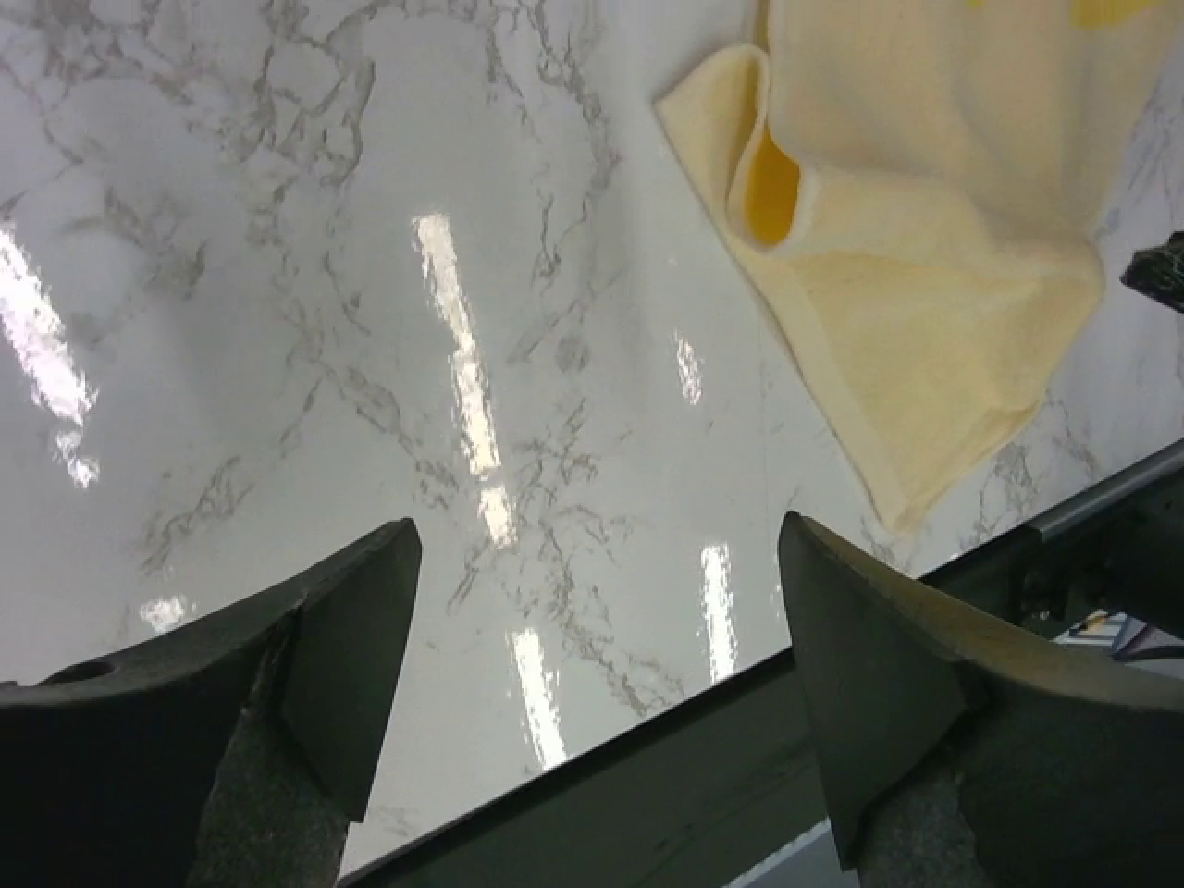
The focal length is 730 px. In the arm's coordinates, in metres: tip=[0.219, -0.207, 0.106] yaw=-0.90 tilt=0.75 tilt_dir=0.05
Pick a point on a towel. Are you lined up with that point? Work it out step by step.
Towel: pixel (931, 259)
Where the gripper would land if lowered vertically: (453, 429)
Offset right in the image ~ 0.189 m
Offset up in the image ~ 0.049 m
Image right, in the arm's axes = (cos(yaw), sin(yaw)) = (cos(-0.90), sin(-0.90)) = (0.622, -0.783)
Image up, in the arm's axes = (-sin(yaw), cos(yaw)) = (0.783, 0.622)
Move = offset right * image right + offset up * image up = 0.189 * (0.622, -0.783) + 0.049 * (0.783, 0.622) = (0.156, -0.118) m
New position = tip + move = (0.219, -0.207) + (0.156, -0.118) = (0.375, -0.325) m
Length of the move = sqrt(0.156**2 + (-0.118)**2) = 0.196 m
Lined up (within 0.02 m)? 0.196 >= 0.02, so no
